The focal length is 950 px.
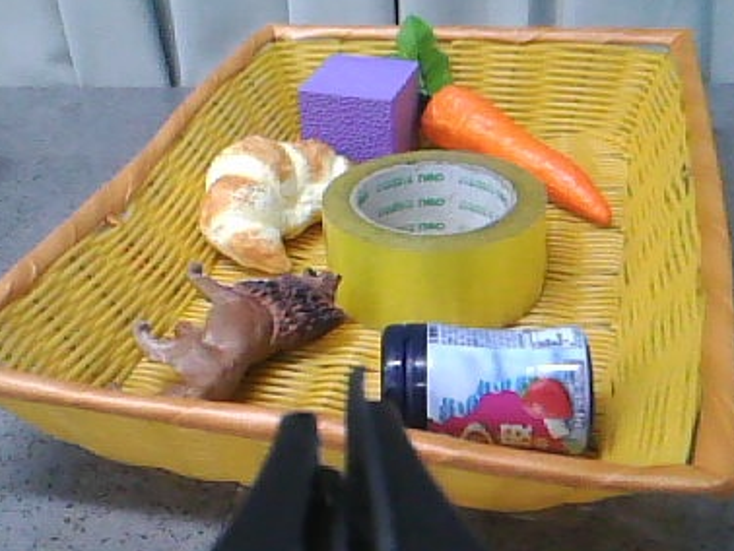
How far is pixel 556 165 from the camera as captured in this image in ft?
1.791

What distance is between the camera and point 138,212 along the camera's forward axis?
49.4 cm

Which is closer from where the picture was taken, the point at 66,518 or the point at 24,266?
the point at 66,518

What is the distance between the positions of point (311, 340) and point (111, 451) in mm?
113

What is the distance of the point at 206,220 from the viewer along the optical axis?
505 mm

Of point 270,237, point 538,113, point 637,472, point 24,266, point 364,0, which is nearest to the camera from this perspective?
point 637,472

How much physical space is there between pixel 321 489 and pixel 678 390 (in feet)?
0.940

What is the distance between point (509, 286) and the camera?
17.74 inches

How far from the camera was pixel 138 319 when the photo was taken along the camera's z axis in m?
0.457

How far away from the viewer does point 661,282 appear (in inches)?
17.04

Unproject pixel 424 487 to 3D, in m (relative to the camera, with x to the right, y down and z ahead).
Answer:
(0.005, 0.020, 0.093)

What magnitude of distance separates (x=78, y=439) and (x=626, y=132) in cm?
39.5

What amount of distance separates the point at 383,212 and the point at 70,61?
419 mm

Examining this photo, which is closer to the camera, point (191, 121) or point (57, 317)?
point (57, 317)

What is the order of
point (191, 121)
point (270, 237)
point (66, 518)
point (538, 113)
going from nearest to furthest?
1. point (66, 518)
2. point (270, 237)
3. point (191, 121)
4. point (538, 113)

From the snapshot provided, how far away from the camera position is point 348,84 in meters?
0.562

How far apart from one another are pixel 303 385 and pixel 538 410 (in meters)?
0.114

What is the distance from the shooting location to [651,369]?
387 millimetres

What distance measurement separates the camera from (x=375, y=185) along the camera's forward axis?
501 millimetres

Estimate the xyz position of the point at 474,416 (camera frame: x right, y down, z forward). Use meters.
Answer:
(0.040, 0.052, 0.362)

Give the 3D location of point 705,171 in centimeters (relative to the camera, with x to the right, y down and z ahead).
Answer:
(15.7, -4.9, 45.3)
